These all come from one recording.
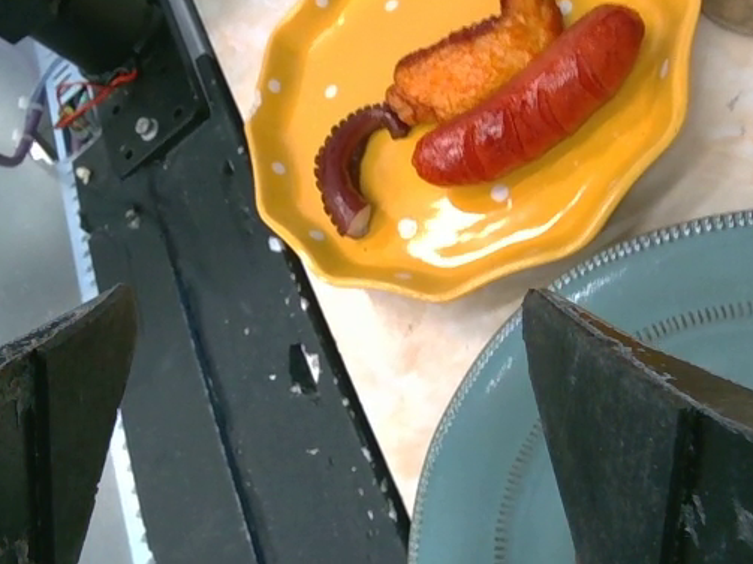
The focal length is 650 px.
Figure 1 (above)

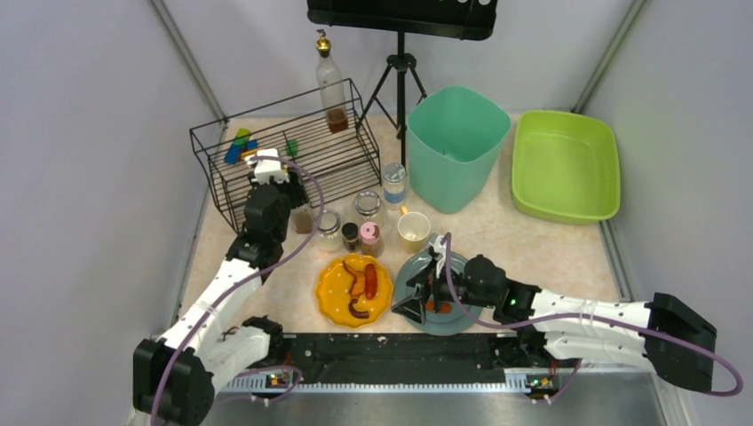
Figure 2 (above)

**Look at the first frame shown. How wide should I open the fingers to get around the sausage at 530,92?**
28 mm

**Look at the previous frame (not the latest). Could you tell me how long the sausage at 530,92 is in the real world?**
91 mm

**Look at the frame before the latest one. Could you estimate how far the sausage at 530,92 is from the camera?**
229 mm

